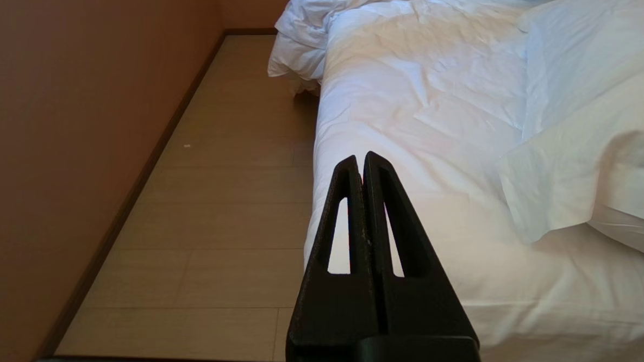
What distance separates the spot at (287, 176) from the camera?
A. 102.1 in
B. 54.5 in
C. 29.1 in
B. 54.5 in
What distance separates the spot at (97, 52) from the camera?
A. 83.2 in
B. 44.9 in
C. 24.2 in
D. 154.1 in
B. 44.9 in
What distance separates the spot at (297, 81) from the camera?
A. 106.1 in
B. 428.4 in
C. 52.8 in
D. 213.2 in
C. 52.8 in
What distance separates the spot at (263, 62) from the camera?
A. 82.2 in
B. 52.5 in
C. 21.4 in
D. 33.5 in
A. 82.2 in
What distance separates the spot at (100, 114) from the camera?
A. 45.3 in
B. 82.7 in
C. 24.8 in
A. 45.3 in
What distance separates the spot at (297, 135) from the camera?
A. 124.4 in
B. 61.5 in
B. 61.5 in
